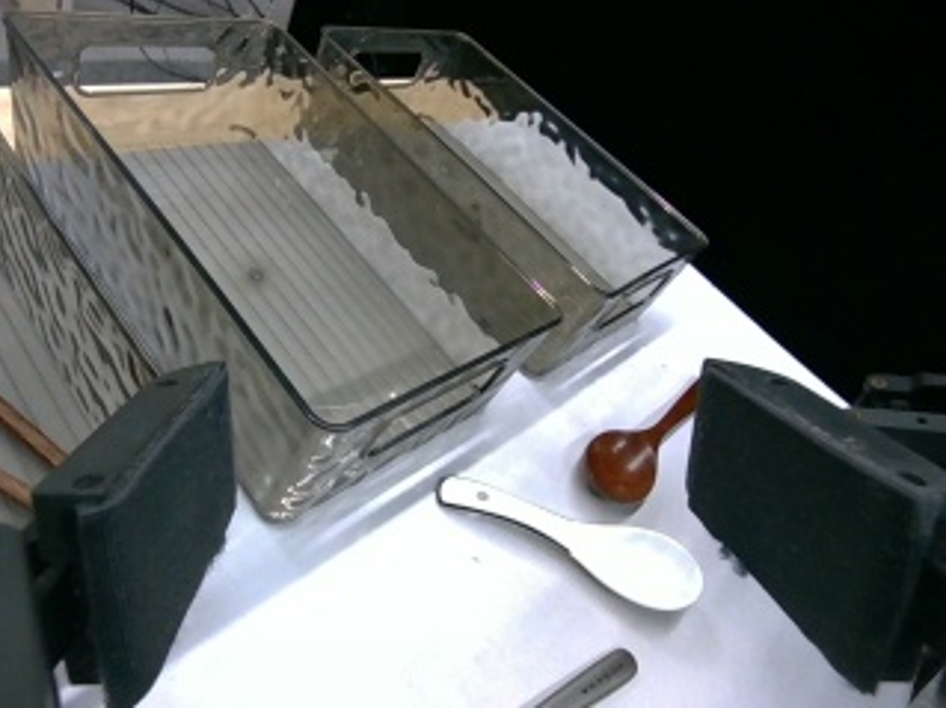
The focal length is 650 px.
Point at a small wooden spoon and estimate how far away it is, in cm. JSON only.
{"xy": [618, 460], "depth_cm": 34.8}
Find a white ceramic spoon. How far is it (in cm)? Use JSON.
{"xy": [633, 558], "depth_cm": 31.5}
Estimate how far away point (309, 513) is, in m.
0.277
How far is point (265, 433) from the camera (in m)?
0.240
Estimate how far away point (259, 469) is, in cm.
25.3
